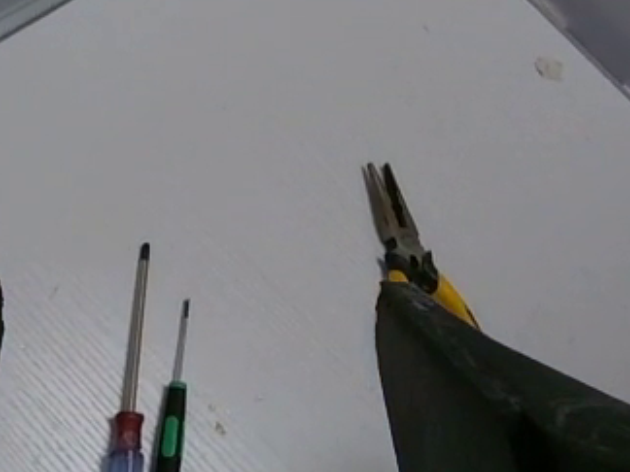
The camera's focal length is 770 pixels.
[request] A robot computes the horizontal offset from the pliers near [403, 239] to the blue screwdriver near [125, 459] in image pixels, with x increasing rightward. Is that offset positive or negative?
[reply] Negative
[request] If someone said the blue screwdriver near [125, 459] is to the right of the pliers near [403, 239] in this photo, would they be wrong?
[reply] Yes
